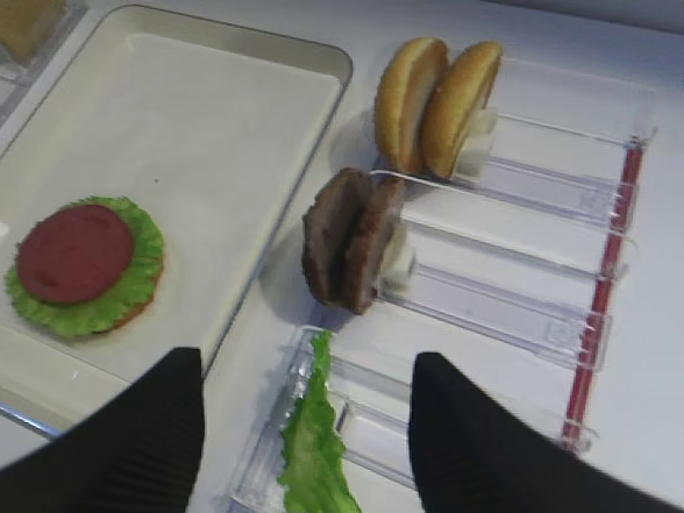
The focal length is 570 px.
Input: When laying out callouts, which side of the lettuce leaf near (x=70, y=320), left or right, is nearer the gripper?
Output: right
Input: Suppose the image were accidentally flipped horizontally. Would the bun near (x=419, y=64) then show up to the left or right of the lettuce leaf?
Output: left
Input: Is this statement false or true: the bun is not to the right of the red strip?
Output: true
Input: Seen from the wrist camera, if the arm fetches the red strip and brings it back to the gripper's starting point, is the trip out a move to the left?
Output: no
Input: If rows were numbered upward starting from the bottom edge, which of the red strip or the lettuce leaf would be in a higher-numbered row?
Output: the red strip
